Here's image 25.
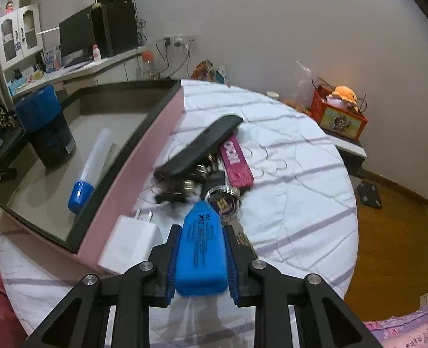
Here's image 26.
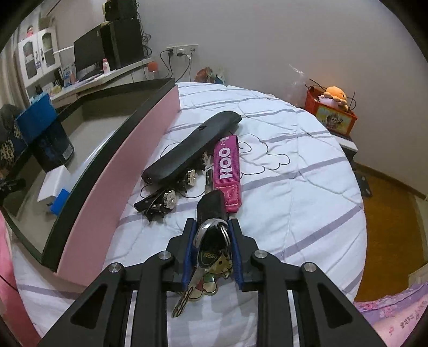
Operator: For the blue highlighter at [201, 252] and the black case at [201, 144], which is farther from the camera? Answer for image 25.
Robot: black case
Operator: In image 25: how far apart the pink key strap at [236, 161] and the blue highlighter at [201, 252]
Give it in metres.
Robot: 0.140
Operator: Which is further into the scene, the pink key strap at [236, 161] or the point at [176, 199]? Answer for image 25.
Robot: pink key strap at [236, 161]
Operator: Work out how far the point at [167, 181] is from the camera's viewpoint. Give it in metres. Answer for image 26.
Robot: 0.139
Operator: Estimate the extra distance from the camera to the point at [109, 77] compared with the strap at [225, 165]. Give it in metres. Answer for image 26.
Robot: 0.531
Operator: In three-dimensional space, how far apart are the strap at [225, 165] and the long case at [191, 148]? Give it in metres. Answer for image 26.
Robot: 0.039
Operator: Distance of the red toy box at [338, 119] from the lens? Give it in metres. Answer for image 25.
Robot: 0.849
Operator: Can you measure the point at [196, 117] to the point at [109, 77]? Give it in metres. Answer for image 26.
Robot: 0.849
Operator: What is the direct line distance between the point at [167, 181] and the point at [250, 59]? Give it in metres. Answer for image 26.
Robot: 1.085
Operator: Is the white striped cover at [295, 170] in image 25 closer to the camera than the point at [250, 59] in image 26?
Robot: yes
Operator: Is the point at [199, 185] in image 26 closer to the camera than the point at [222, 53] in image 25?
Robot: yes
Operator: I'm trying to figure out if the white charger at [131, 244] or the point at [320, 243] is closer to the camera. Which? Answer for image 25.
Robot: white charger at [131, 244]
